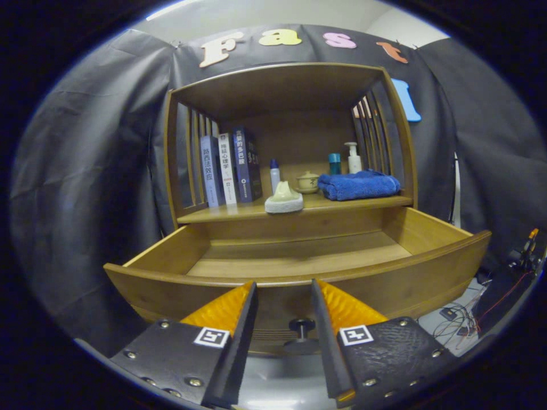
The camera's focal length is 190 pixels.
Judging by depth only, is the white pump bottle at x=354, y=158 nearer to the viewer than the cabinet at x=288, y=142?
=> yes
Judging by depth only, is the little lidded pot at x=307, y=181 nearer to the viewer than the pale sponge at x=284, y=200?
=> no
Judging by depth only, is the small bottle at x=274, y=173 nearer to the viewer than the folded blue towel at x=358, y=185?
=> no
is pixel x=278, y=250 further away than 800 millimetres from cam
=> no
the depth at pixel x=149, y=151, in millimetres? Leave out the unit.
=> 719
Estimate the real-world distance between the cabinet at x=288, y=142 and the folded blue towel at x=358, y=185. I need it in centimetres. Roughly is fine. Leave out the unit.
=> 40
